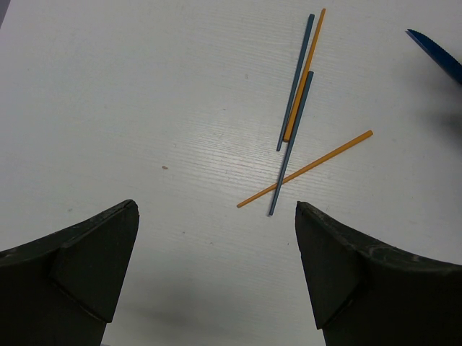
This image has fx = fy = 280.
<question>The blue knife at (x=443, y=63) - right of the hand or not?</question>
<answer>Yep.</answer>
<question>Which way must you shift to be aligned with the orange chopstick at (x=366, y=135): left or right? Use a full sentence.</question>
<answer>Measured against the claw, the orange chopstick at (x=366, y=135) lies right.</answer>
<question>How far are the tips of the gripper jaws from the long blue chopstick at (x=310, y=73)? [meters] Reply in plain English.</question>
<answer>Straight-line range from the fingertips to the long blue chopstick at (x=310, y=73): 0.274 metres.</answer>
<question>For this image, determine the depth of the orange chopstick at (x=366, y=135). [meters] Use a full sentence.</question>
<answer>From where the picture was taken, the orange chopstick at (x=366, y=135) is about 0.342 metres away.</answer>
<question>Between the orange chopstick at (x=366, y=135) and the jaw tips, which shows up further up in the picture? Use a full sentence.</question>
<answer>The orange chopstick at (x=366, y=135) is further up in the picture.</answer>
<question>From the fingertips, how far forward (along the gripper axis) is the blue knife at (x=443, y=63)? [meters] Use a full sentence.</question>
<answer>The remaining forward travel before the fingers are even with the blue knife at (x=443, y=63) is 0.261 metres.</answer>
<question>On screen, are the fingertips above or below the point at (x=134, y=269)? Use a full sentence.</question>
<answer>The fingertips appear above the point at (x=134, y=269) in the picture.</answer>
